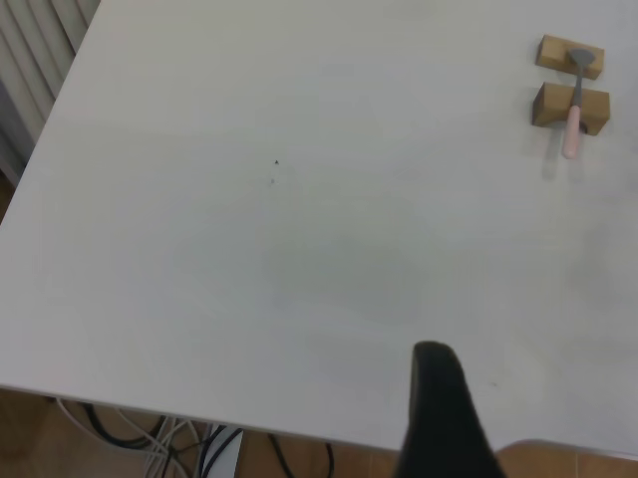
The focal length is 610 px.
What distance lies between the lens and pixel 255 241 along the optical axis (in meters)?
0.524

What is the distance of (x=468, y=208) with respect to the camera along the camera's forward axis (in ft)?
1.784

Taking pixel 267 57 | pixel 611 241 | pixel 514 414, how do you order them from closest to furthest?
pixel 514 414, pixel 611 241, pixel 267 57

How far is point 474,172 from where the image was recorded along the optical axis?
1.840ft

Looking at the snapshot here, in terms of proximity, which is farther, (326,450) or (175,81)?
(326,450)

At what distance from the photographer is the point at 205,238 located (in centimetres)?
52.4

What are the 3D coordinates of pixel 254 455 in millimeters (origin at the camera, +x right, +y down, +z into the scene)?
(-146, 431, 1262)

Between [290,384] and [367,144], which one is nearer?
[290,384]

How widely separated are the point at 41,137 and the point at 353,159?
28.7 centimetres

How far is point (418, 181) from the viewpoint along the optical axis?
21.85 inches

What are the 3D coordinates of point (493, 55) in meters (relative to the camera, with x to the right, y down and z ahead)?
(0.170, -0.194, 0.623)

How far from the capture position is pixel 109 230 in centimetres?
52.5

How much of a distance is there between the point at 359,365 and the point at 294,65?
310 mm

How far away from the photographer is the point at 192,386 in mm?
470

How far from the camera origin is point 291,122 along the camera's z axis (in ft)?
1.901

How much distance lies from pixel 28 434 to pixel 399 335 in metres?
1.098

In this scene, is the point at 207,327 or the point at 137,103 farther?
the point at 137,103

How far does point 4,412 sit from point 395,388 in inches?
45.04

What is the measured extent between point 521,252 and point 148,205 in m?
0.327

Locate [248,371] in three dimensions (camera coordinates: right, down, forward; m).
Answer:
(-0.060, 0.098, 0.476)

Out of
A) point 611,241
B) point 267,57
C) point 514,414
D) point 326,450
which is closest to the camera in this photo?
point 514,414

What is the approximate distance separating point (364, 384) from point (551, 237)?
0.692ft

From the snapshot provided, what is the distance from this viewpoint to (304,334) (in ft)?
1.608
